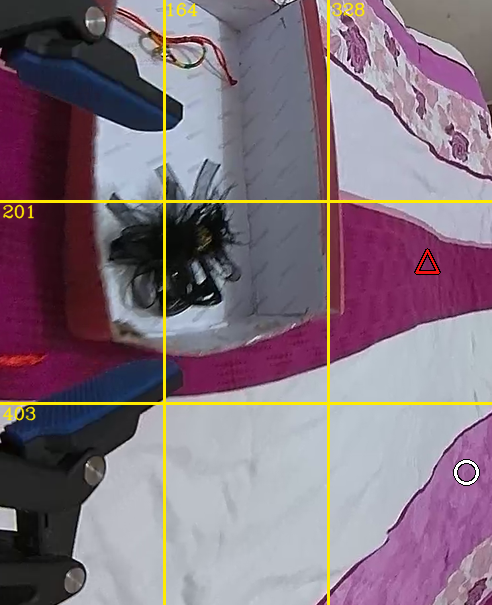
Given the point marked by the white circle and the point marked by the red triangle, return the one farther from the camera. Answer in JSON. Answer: {"estimate": "point marked by the white circle"}
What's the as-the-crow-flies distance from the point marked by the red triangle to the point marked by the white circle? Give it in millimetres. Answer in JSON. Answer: {"estimate_mm": 537}
